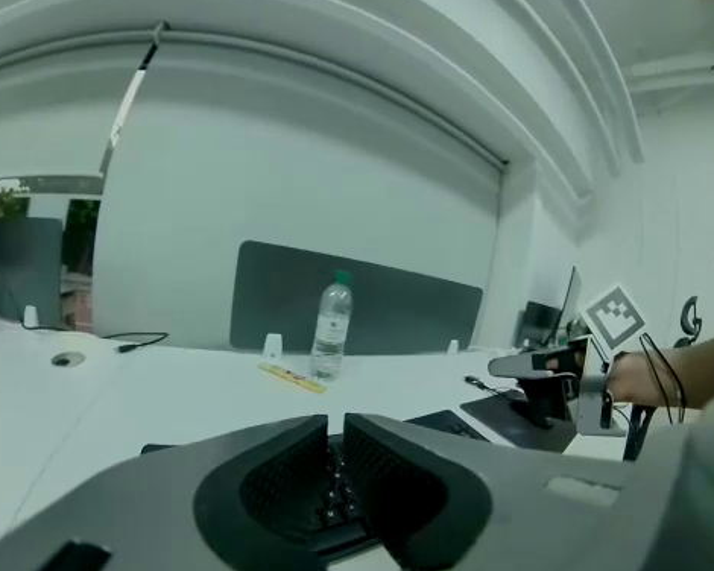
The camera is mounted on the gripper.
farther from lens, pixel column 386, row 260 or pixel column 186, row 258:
pixel column 386, row 260
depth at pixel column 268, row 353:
48.3 cm
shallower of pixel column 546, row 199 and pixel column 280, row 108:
pixel column 280, row 108
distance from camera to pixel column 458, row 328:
76.4 cm
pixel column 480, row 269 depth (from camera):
118.6 cm
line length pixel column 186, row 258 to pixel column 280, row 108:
60.4 cm
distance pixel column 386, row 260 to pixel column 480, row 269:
62.1 cm
